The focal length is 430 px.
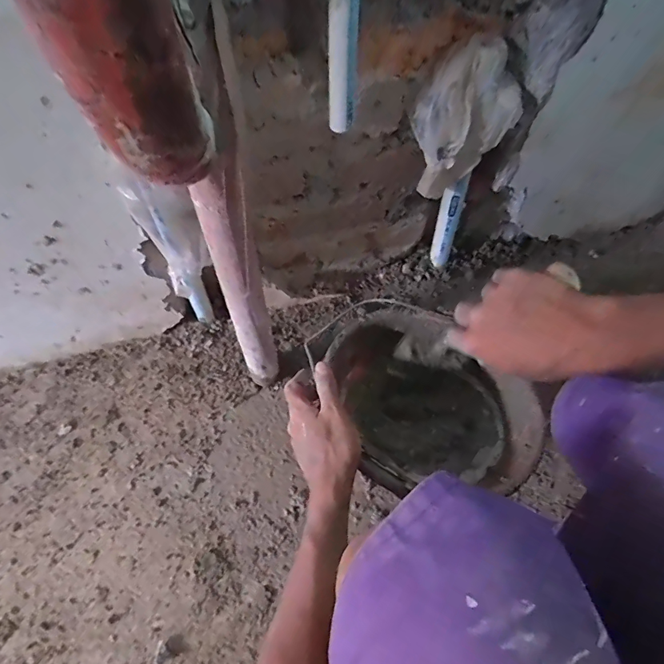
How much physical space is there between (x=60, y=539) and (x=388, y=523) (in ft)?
1.716

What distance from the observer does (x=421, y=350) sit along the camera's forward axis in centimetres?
50.6

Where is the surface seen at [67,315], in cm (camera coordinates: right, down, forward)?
(-35.4, -2.3, 57.4)

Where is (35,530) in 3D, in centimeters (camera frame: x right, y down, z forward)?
(-38.3, 25.6, 55.5)

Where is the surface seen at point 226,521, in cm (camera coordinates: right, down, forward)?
(-13.9, 25.0, 56.6)

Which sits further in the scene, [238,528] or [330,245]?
[330,245]

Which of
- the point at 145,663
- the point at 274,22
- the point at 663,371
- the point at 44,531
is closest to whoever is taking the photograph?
the point at 663,371

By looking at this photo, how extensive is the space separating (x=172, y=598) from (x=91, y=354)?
0.370 m

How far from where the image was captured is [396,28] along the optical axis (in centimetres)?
43.8

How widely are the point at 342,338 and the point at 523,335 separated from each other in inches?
8.56

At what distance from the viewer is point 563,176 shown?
0.900m

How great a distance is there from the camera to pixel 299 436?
451mm

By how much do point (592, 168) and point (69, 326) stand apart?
98.9 centimetres

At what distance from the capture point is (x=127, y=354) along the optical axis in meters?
0.673

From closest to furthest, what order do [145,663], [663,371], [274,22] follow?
[663,371] → [274,22] → [145,663]

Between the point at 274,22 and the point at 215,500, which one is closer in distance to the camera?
the point at 274,22

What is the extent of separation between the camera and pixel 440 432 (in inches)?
20.71

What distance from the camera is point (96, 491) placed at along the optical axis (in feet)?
1.898

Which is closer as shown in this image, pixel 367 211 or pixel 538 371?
pixel 538 371

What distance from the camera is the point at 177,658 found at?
0.497 m

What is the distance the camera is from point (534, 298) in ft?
1.170

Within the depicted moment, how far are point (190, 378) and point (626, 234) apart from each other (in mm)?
797

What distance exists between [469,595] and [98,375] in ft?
2.076
